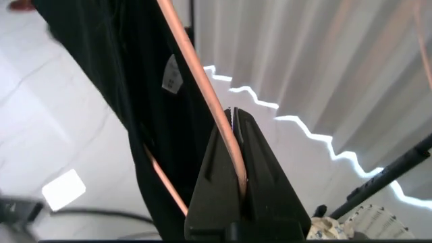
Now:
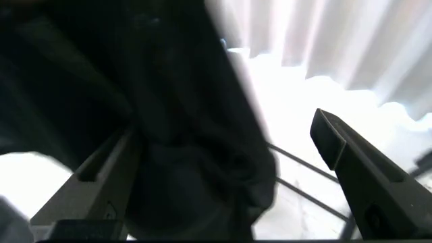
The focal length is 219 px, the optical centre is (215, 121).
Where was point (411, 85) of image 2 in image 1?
[362, 138]
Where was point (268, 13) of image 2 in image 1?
[254, 52]
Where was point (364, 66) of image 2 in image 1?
[327, 114]
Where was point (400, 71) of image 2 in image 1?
[355, 124]
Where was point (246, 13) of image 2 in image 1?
[235, 47]
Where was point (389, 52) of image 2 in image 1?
[348, 106]
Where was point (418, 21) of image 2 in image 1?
[369, 85]
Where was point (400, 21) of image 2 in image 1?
[357, 82]
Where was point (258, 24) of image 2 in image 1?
[245, 59]
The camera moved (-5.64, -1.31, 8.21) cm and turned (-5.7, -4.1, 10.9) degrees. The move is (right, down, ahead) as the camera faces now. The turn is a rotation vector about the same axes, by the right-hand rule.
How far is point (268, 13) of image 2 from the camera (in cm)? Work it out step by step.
Match in image 1: (254, 52)
Lens distortion: small
Corrected for the turn = (254, 52) rotated by (5.7, 4.1, -10.9) degrees = (255, 18)
Shift in x = 255 − 268 = -13 px
Pixels from centre = 255 − 215 = 40 px
Depth = (focal length × move right − pixels from centre × move ahead) ÷ shift = (219 × (-5.64) − 40 × 8.21) ÷ (-13) = (-1235.16 − 328.4) ÷ (-13) = -1563.56 ÷ (-13) = 120.3 cm
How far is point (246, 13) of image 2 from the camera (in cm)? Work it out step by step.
Match in image 1: (235, 47)
Lens distortion: small
Corrected for the turn = (235, 47) rotated by (5.7, 4.1, -10.9) degrees = (235, 17)
Shift in x = 235 − 246 = -11 px
Pixels from centre = 235 − 215 = 20 px
Depth = (focal length × move right − pixels from centre × move ahead) ÷ shift = (219 × (-5.64) − 20 × 8.21) ÷ (-11) = (-1235.16 − 164.2) ÷ (-11) = -1399.36 ÷ (-11) = 127.2 cm
